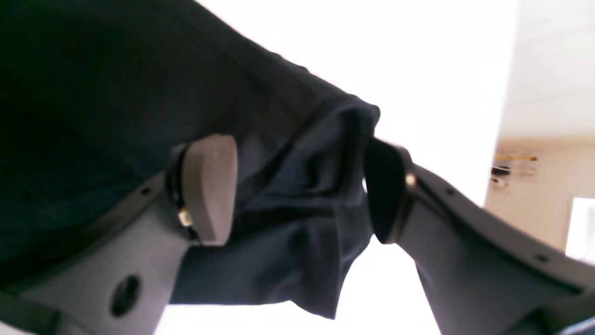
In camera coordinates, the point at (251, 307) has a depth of 165 mm.
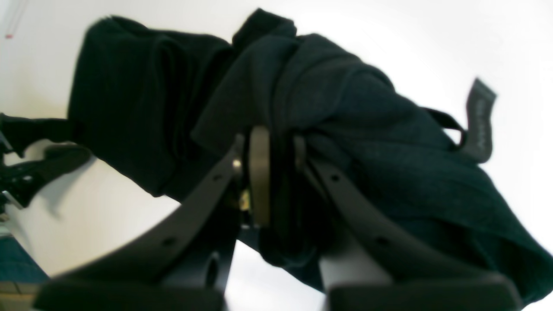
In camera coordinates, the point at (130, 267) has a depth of 48 mm.
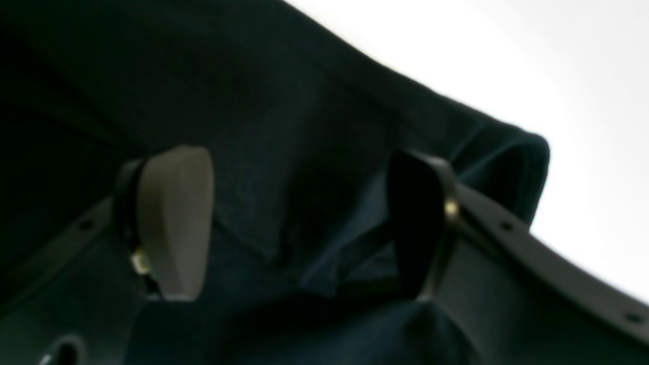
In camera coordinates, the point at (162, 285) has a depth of 79 mm.
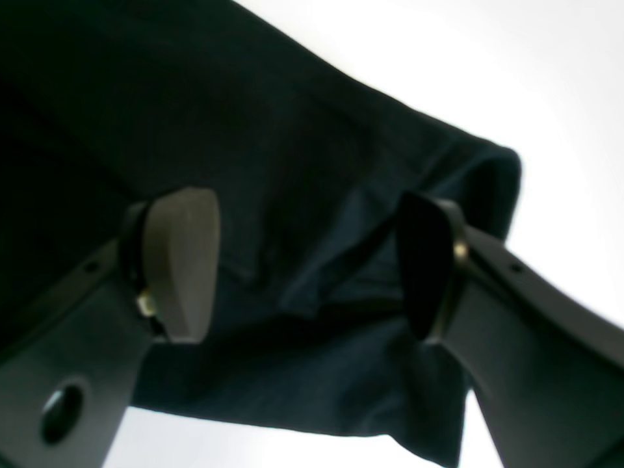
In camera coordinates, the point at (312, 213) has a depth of 145 mm.
